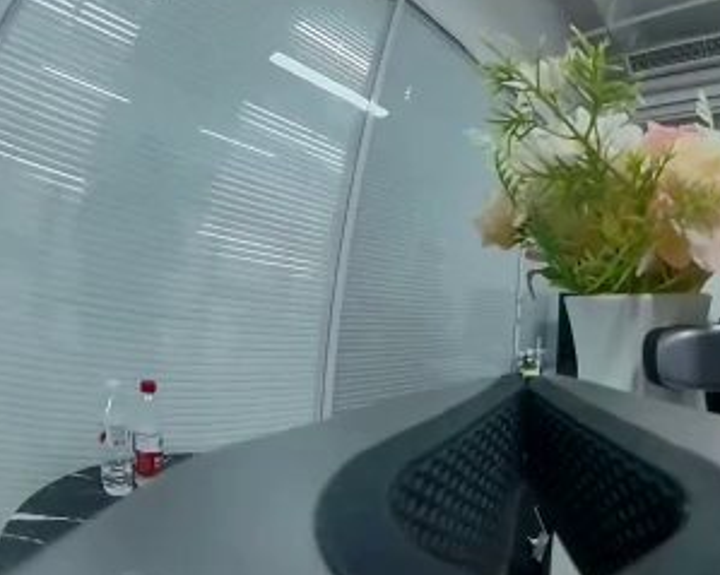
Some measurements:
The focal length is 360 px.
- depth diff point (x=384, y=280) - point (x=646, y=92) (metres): -0.4
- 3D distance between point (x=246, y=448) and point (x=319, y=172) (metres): 1.2
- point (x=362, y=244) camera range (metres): 1.3
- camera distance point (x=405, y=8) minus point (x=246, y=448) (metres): 1.1
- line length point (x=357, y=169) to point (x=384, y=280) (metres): 0.4
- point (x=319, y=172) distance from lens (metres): 1.2
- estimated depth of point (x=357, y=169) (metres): 1.2
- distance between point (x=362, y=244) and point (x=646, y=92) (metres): 2.3
